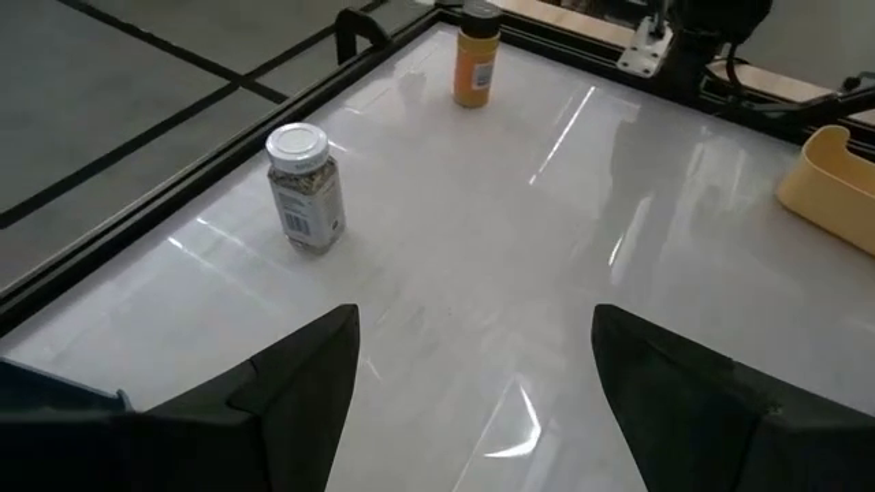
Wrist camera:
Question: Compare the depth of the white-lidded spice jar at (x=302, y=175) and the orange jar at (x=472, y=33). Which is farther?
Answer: The orange jar

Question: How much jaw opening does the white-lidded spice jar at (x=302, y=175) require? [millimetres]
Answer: Around 53 millimetres

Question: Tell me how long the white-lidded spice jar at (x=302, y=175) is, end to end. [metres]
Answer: Around 0.110 metres

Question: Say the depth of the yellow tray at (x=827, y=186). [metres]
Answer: Around 0.427 metres

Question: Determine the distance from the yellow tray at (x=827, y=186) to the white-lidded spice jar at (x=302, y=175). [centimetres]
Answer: Around 49.0 centimetres

